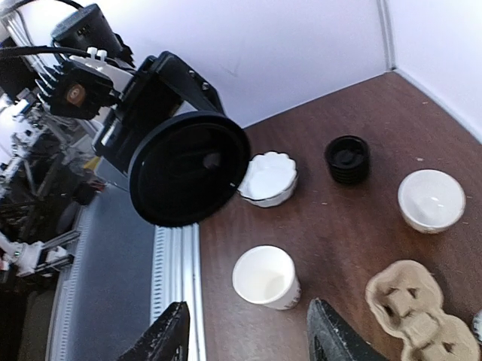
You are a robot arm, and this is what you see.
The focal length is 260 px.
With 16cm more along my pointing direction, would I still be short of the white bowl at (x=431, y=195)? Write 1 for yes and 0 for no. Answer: 1
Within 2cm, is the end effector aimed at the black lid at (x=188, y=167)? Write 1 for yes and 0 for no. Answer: 0
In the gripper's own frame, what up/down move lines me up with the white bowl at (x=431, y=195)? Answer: down: 9.3cm
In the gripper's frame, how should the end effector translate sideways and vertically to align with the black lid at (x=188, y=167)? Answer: left: 4.0cm, up: 2.5cm
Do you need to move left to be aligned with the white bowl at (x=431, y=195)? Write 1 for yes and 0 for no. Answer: 0
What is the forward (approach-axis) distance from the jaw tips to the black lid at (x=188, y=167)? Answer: 9.8cm
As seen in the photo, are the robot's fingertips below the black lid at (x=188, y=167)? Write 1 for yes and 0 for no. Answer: 1
